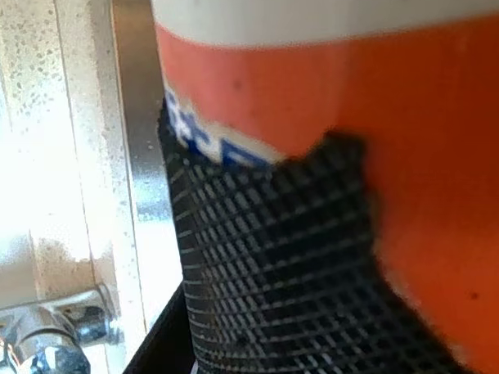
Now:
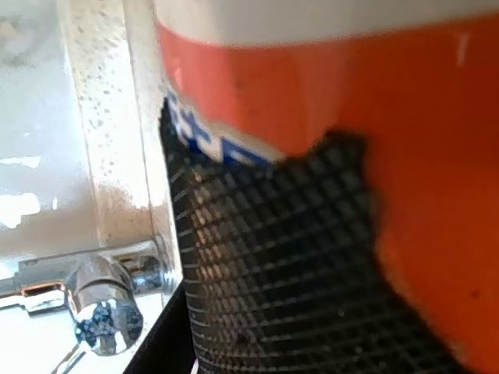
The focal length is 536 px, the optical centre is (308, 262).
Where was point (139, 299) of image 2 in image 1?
[84, 348]
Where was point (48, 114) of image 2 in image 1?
out of view
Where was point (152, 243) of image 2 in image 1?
[95, 292]
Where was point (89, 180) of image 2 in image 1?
[27, 234]
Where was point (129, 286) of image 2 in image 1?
[74, 334]
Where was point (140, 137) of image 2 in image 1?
[79, 189]
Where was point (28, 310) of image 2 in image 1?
out of view
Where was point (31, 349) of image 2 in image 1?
out of view
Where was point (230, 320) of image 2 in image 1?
on the gripper
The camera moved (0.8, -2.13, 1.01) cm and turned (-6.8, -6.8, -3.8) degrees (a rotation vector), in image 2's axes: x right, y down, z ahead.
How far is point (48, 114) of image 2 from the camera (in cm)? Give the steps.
Match in image 1: out of view, so can't triangulate
Depth ≈ 40.2 cm
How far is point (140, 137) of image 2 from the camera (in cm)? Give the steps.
Match in image 1: (79, 189)
Lens distortion: small
Without the rotation = (79, 189) rotated by (6.8, 6.8, 3.8) degrees = (154, 114)
Disparity in y = 114 - 137 = -23 px
Pixels from centre = 114 - 262 = -148 px
Depth = (focal length × move down - pixels from centre × move ahead) / disparity = (536 × (-2.13) - (-148) × 1.01) / (-23) = (-1141.68 - (-149.48)) / (-23) = -992.2 / (-23) = 43.1 cm
